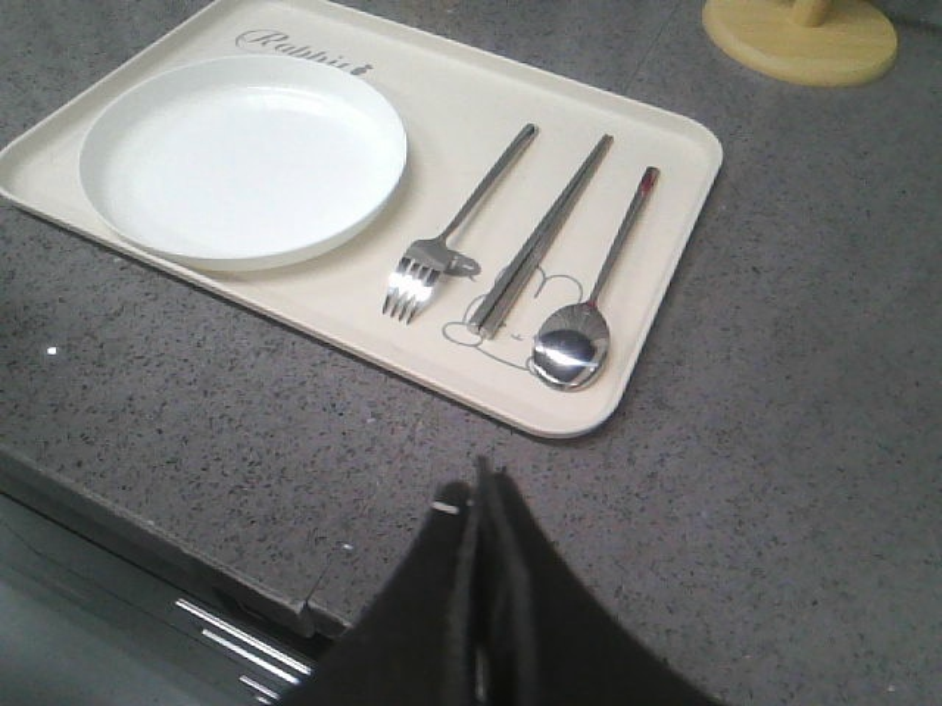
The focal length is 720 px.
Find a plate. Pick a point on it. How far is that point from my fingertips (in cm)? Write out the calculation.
Where the fingertips would meet: at (485, 534), depth ≈ 11.7 cm
Plate: at (233, 162), depth ≈ 43.8 cm
Forward = object depth - fingertip depth = 43.8 - 11.7 = 32.1 cm
Right of the fingertips ≈ -14.3 cm
Down from the fingertips ≈ -13.6 cm
Straight-line distance = sqrt(forward^2 + right^2 + down^2) = sqrt(32.1^2 + (-14.3)^2 + (-13.6)^2) = 37.7 cm
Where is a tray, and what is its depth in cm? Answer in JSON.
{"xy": [462, 99], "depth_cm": 49.5}
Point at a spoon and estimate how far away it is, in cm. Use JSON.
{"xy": [570, 344], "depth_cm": 36.3}
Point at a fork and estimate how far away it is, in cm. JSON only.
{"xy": [430, 258], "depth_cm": 38.9}
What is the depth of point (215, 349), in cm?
36.1
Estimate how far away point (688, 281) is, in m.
0.408
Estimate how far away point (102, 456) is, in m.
0.323
